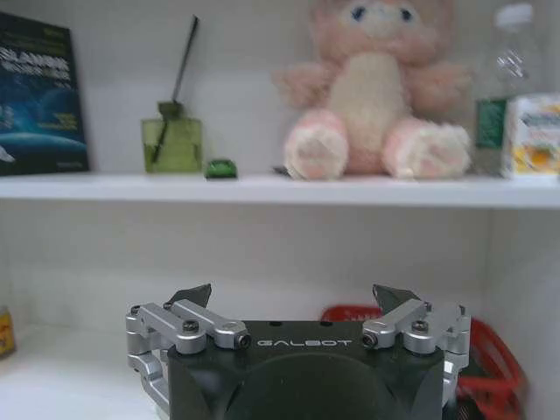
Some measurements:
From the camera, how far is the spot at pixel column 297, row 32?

About 0.534 meters from the camera.

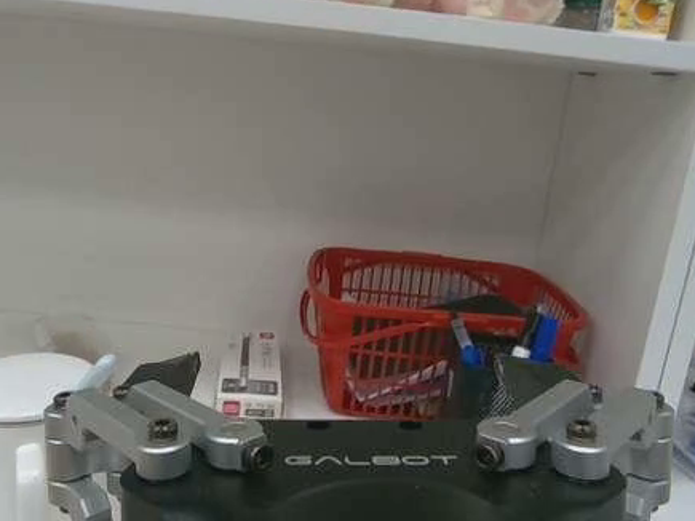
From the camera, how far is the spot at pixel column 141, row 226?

About 0.682 meters from the camera.

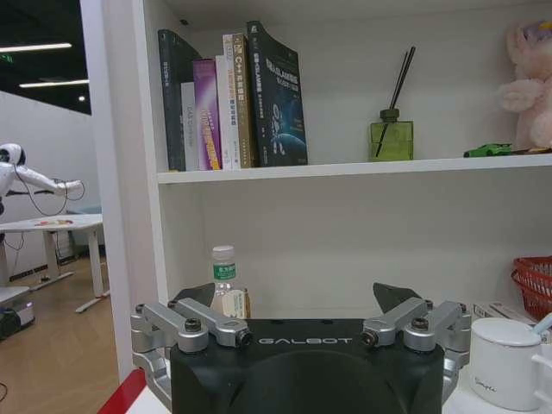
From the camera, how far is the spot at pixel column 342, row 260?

About 0.821 meters from the camera.

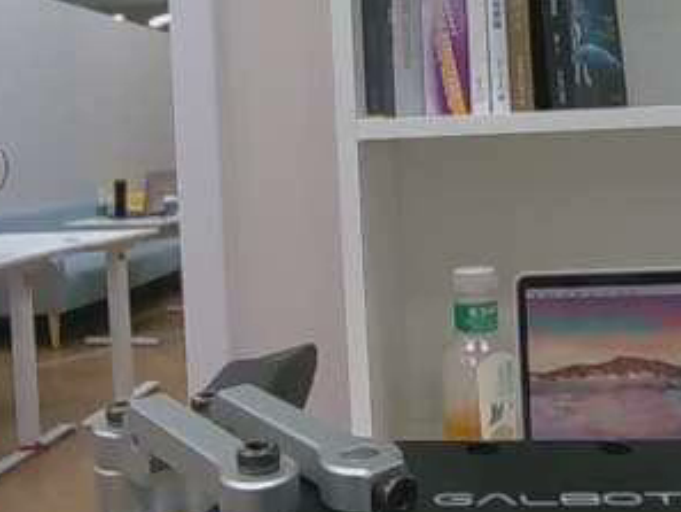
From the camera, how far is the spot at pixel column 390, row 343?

About 0.960 meters from the camera.

